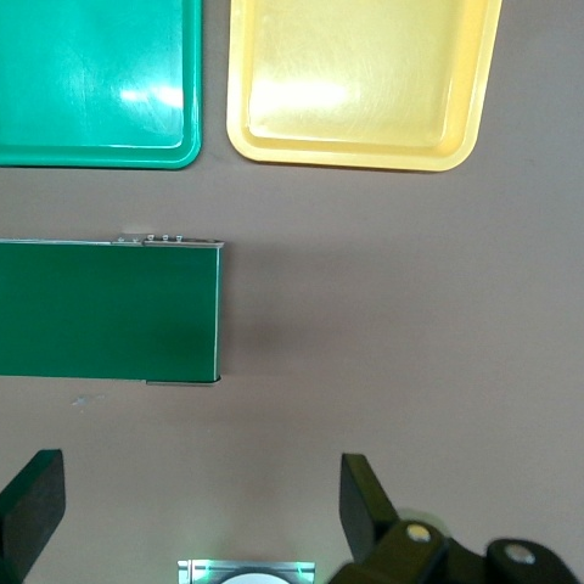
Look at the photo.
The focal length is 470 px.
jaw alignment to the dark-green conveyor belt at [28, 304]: Left: 0.21 m and up: 0.01 m.
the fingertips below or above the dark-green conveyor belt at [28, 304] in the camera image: Below.
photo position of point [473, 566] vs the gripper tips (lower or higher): Lower.
